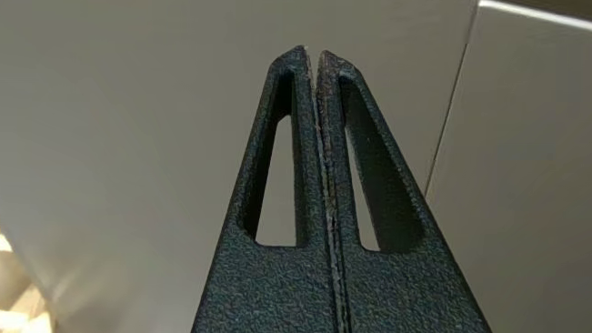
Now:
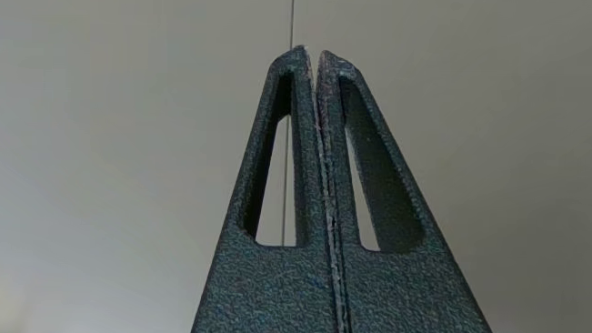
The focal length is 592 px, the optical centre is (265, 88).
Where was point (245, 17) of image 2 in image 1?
[400, 83]
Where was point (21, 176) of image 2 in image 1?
[156, 181]
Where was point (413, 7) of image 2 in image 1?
[581, 104]
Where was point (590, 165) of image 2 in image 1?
out of view
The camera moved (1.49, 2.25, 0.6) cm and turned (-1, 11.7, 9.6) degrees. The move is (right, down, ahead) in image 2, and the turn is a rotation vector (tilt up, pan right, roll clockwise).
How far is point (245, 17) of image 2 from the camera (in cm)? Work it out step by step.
Same point in image 1: (400, 83)
Lens distortion: small
Corrected for the turn = (400, 83) rotated by (1, -11.7, -9.6) degrees = (274, 61)
Disparity in y = 61 - 17 = 44 px
Pixels from centre = 61 - 88 = -27 px
Depth = (focal length × move down - pixels from centre × move ahead) / disparity = (592 × 2.25 - (-27) × 0.6) / 44 = (1332 - (-16.2)) / 44 = 1348.2 / 44 = 30.6 cm
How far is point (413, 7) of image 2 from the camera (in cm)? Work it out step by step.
Same point in image 1: (581, 104)
Lens distortion: small
Corrected for the turn = (581, 104) rotated by (1, -11.7, -9.6) degrees = (437, 54)
Disparity in y = 54 - 7 = 47 px
Pixels from centre = 54 - 88 = -34 px
Depth = (focal length × move down - pixels from centre × move ahead) / disparity = (592 × 2.25 - (-34) × 0.6) / 47 = (1332 - (-20.4)) / 47 = 1352.4 / 47 = 28.8 cm
